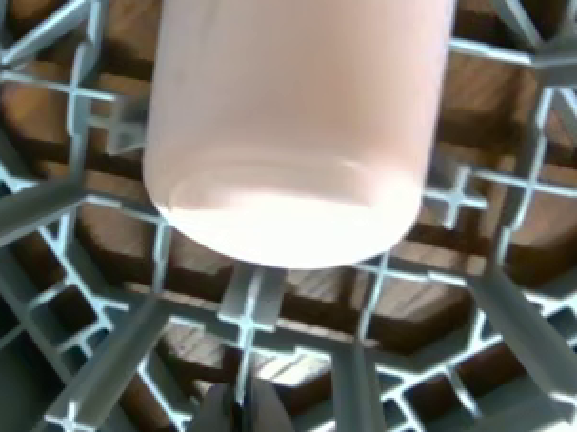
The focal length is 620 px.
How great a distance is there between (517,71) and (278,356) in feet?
0.414

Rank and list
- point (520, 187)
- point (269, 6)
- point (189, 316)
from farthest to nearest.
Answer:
1. point (189, 316)
2. point (520, 187)
3. point (269, 6)

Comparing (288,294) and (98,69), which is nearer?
(98,69)

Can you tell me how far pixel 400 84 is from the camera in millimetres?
117

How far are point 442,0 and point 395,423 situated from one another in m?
0.160

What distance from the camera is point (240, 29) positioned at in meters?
0.113

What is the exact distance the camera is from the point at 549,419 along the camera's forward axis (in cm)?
21.2

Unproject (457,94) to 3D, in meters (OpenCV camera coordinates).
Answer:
(0.057, -0.042, 0.218)

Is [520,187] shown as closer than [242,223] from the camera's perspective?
No

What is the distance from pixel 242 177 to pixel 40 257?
149mm

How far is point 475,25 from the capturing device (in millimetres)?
210

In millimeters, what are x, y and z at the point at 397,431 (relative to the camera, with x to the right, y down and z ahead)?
(39, 79, 233)

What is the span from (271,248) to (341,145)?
0.029m

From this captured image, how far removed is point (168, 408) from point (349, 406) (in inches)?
2.95

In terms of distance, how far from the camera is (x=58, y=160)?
23.1cm

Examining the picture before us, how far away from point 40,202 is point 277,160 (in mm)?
102

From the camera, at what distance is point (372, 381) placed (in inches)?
8.22

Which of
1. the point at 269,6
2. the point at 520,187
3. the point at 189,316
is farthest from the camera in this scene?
the point at 189,316

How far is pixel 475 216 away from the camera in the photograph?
0.224m

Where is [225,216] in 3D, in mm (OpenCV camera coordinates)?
(-13, 0, 123)

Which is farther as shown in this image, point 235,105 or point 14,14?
point 14,14

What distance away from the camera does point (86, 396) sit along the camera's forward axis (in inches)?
6.18

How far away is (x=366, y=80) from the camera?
4.46 inches
